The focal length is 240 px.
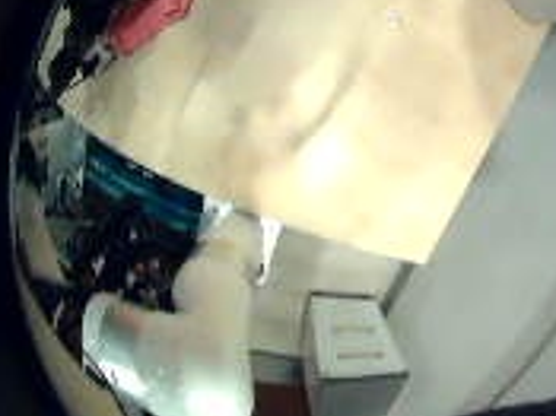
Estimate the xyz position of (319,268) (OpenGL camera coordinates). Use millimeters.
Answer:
(204, -324, -1331)

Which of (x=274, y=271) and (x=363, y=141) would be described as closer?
(x=363, y=141)

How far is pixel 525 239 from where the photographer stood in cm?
47.1

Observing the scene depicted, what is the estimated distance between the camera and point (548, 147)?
1.377 ft

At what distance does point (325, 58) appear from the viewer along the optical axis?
0.309 m

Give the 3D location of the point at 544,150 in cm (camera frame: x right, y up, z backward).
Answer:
(85.5, 20.5, -43.3)

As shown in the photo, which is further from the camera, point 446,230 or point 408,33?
point 446,230

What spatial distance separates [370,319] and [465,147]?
1.137 metres

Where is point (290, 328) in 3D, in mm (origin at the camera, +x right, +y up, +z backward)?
(15, -751, -1550)

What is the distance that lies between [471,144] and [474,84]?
0.365 feet

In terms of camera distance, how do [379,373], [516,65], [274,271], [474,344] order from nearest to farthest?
[516,65] < [474,344] < [379,373] < [274,271]

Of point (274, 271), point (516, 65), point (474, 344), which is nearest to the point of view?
point (516, 65)

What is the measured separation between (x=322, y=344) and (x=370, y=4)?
3.884 ft

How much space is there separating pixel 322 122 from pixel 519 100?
983 mm

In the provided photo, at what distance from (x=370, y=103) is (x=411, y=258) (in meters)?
0.300

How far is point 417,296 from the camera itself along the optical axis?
101.4cm

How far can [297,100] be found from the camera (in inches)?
13.24

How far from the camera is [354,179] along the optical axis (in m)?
0.366

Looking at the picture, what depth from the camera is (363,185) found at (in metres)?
0.368

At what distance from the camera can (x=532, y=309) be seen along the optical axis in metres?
0.398

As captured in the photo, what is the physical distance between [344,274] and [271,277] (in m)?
0.400

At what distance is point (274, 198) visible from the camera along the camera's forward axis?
395mm
